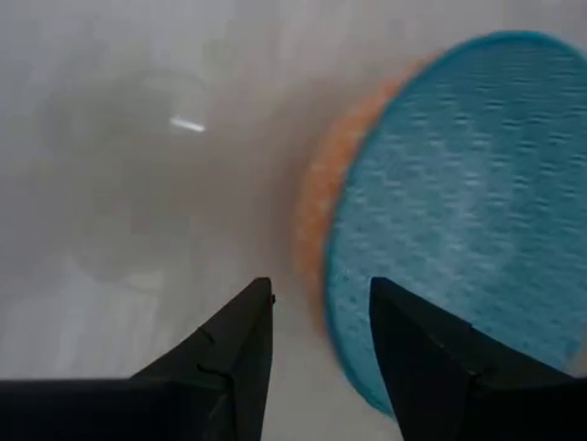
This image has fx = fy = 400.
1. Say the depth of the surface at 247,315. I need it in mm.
Around 78 mm.
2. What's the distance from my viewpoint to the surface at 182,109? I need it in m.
Around 0.139 m.
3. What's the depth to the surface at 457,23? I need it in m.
Around 0.179 m.
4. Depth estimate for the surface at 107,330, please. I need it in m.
Around 0.146 m.
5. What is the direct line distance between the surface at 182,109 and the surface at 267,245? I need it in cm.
Around 6.2 cm.
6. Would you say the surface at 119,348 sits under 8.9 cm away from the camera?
No.
